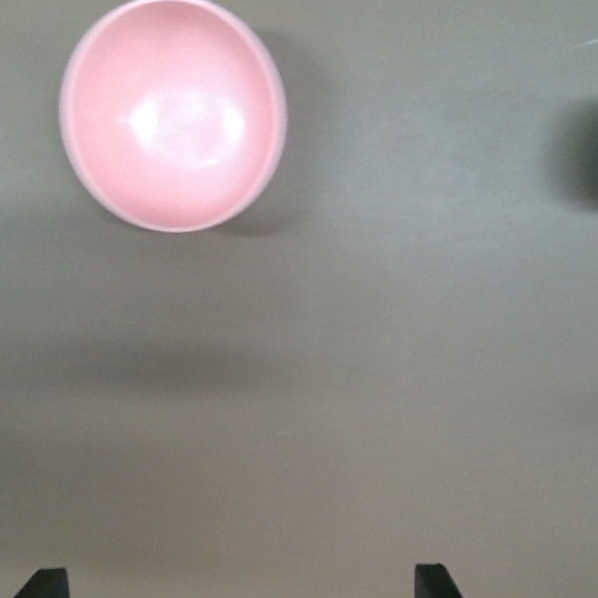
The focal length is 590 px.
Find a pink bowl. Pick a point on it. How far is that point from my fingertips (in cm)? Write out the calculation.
Where the fingertips would meet: at (245, 573), depth ≈ 16.4 cm
Pink bowl: at (174, 112), depth ≈ 38.9 cm
Ahead = object depth - fingertip depth = 38.9 - 16.4 = 22.5 cm
Right of the fingertips ≈ -6.2 cm
Down from the fingertips ≈ -22.4 cm
Straight-line distance = sqrt(ahead^2 + right^2 + down^2) = sqrt(22.5^2 + (-6.2)^2 + (-22.4)^2) = 32.3 cm
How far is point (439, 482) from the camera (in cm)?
46.0
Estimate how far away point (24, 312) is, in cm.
44.4
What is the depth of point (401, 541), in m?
0.476
